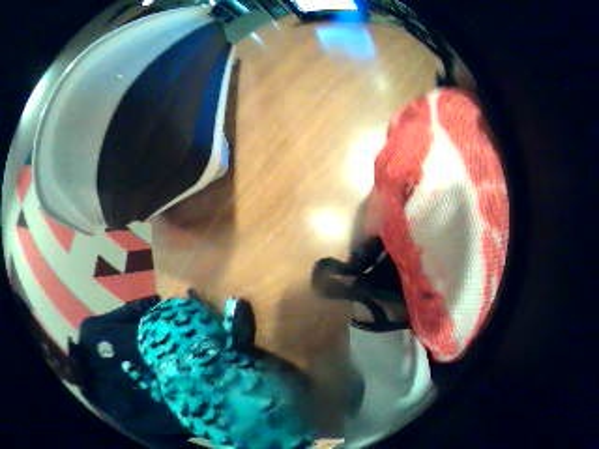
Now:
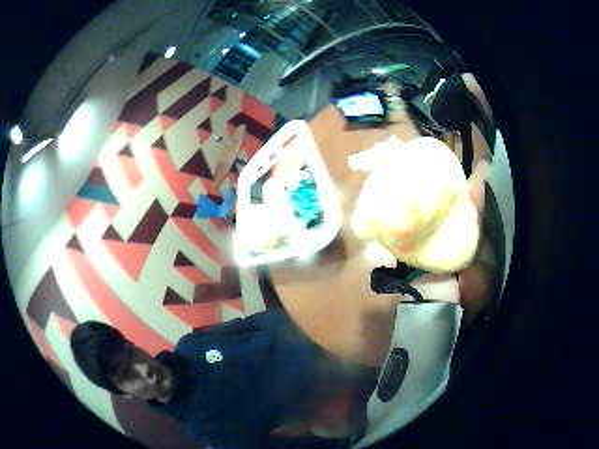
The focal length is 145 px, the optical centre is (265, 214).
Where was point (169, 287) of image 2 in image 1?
[99, 256]
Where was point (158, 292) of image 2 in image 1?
[88, 264]
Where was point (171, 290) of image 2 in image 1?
[101, 260]
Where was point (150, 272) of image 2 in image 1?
[80, 240]
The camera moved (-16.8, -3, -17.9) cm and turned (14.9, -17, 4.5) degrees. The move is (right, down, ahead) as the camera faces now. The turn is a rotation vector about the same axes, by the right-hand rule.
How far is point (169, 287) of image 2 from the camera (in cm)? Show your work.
Match in image 1: (99, 256)
Lens distortion: too large to triangulate
Estimated depth ~ 113.2 cm
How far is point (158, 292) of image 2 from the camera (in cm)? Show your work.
Match in image 1: (88, 264)
Lens distortion: too large to triangulate
Estimated depth ~ 100.3 cm
